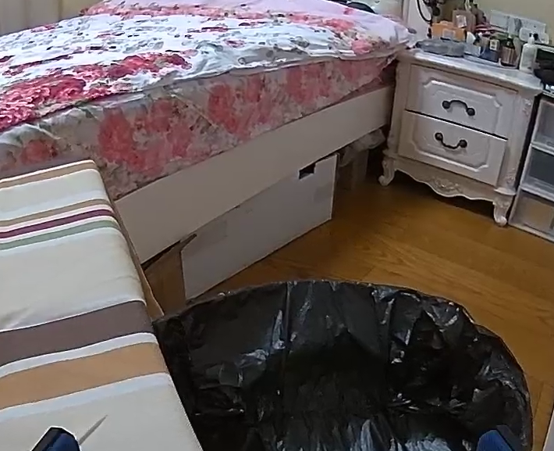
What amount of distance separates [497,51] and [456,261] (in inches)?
34.79

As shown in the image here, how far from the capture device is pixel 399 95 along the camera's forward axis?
68.18 inches

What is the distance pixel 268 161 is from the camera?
1.256 meters

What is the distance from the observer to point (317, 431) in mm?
370

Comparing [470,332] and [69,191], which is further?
[69,191]

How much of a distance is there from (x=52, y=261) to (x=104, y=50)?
933mm

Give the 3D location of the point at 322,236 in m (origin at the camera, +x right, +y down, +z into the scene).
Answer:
(0.148, 0.034, 1.559)

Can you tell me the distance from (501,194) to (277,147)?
91.1cm

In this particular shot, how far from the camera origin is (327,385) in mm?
386

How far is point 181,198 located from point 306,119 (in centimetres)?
48.4

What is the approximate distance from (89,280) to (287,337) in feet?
0.580

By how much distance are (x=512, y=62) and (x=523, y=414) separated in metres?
1.744

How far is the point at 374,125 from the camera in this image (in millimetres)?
1767

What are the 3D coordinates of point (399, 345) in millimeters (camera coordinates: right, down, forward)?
(103, 99, 387)

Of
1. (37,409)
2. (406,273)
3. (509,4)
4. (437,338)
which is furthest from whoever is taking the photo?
(509,4)

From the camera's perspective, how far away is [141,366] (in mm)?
227

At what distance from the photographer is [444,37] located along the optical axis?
5.851ft

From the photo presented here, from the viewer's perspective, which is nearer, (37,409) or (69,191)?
(37,409)

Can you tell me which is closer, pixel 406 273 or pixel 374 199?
pixel 406 273

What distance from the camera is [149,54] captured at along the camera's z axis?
0.976m

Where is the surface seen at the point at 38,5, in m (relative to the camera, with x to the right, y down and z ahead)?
(-1.562, -1.522, 2.701)

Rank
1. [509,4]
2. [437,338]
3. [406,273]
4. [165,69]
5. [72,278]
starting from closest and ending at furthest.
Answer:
[72,278], [437,338], [165,69], [406,273], [509,4]

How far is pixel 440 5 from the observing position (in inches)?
72.04
